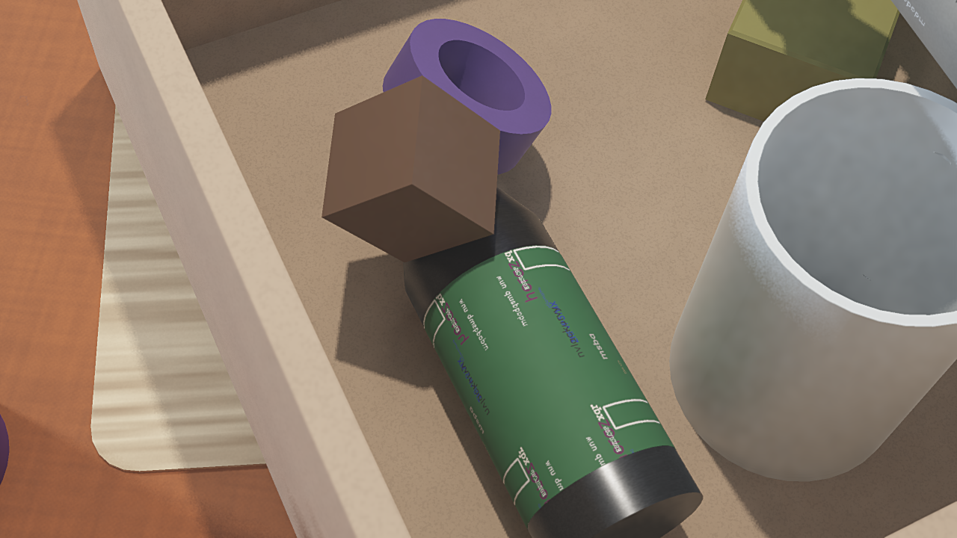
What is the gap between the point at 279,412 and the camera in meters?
0.255

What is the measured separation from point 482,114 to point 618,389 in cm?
9.6

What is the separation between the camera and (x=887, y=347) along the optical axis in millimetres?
304

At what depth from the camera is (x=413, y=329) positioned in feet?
1.328

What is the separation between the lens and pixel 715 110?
45.6cm

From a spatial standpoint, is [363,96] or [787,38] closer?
[787,38]

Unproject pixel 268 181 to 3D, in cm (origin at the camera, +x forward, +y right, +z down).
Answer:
(43.1, -7.3, -3.1)

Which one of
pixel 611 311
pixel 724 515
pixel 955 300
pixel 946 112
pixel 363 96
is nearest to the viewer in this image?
pixel 946 112

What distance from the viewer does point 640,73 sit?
46.3cm

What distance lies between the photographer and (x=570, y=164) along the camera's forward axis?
0.441 meters

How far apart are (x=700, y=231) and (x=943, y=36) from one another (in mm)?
134

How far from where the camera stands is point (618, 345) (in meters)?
0.405

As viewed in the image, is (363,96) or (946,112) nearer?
(946,112)

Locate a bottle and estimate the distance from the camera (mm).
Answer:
(548, 386), 345 mm

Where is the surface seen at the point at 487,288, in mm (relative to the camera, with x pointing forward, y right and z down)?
(360, 2, 6)

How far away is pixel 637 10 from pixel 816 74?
8.4 centimetres

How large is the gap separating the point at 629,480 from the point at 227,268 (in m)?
0.138

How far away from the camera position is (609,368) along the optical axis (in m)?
0.352
